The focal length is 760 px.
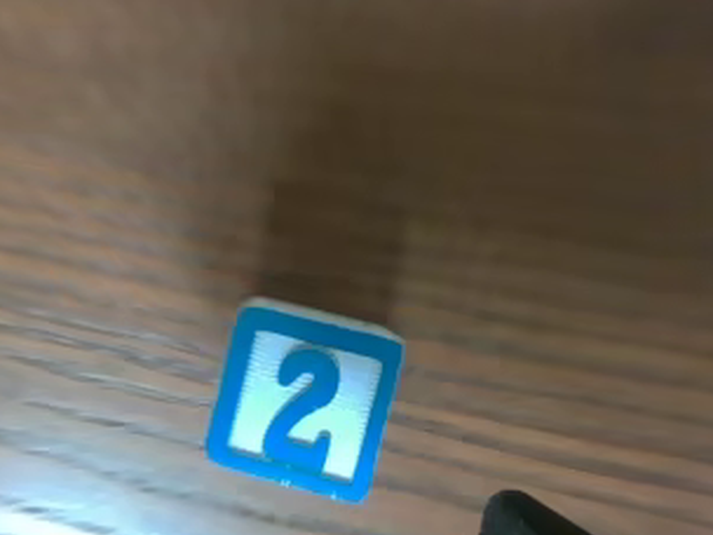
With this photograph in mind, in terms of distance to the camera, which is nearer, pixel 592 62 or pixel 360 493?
pixel 360 493

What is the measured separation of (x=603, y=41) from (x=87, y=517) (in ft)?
0.484

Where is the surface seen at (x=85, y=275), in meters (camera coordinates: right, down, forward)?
(-0.059, 0.002, 0.159)

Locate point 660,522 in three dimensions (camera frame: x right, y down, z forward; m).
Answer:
(0.060, 0.051, 0.169)

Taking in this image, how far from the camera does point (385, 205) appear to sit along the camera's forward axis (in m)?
0.165

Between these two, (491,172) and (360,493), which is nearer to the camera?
(360,493)

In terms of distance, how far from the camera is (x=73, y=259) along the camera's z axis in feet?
0.520

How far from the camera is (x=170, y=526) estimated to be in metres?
0.160

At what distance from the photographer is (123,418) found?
15.9cm

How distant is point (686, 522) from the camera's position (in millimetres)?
169

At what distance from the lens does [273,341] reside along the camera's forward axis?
5.07 inches

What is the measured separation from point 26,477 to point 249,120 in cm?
9.3

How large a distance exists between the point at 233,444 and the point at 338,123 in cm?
7.2

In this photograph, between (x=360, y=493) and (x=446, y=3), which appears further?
(x=446, y=3)

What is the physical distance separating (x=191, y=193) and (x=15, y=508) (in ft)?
0.264

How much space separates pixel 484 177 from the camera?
16.6 cm

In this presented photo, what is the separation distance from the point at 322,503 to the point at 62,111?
4.01 inches

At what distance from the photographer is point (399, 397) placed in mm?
164

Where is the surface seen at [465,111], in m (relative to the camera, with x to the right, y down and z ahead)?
(0.021, -0.032, 0.166)

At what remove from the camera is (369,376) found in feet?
0.431

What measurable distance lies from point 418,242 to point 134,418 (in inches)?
2.81
